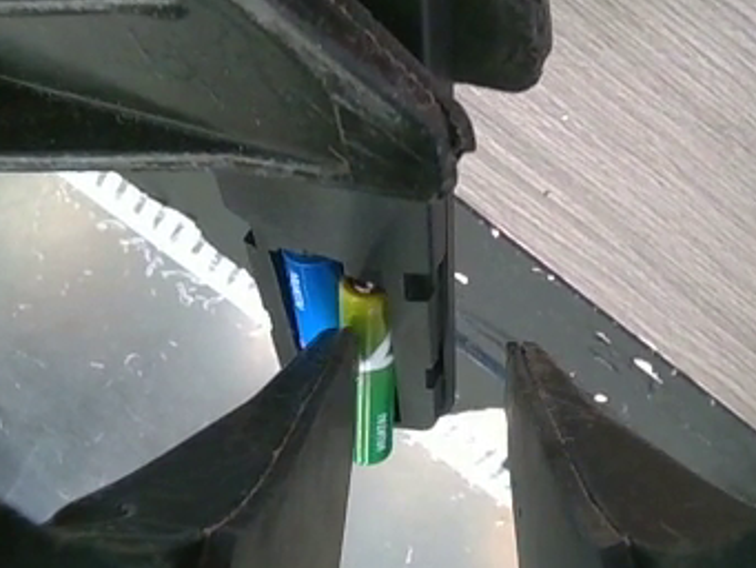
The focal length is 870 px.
Measured left/right from the fingertips, the green battery at (360, 300) sits 0.4 inches left.
The Euclidean distance from the gripper fingertips to the blue battery at (311, 276) is 0.9 inches.
